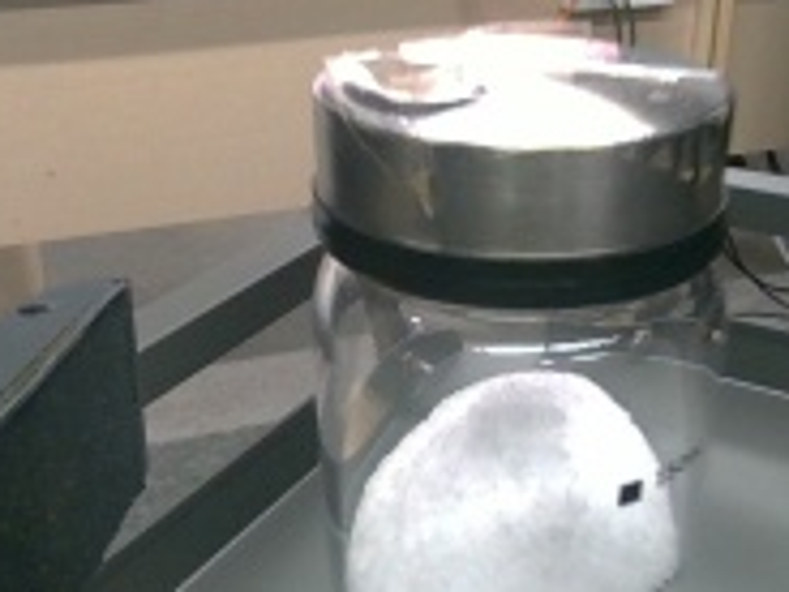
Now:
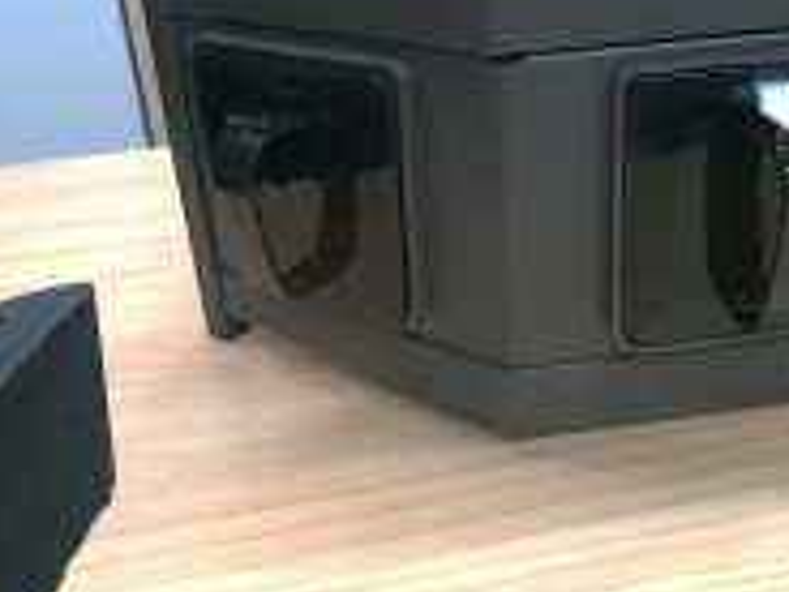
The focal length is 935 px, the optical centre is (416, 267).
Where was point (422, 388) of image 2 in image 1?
out of view
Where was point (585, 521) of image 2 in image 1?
out of view
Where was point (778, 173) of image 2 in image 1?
out of view
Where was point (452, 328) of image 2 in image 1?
out of view
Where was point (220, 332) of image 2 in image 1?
out of view
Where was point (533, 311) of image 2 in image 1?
out of view
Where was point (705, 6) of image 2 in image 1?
out of view
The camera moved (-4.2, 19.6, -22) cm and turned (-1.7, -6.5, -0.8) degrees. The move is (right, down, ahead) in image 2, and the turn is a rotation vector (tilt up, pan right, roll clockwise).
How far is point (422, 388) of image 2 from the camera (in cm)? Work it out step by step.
Same point in image 1: out of view, so can't triangulate
Depth by eye ≈ 25.7 cm
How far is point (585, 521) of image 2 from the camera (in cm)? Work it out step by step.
Same point in image 1: out of view, so can't triangulate
Depth by eye ≈ 22.9 cm
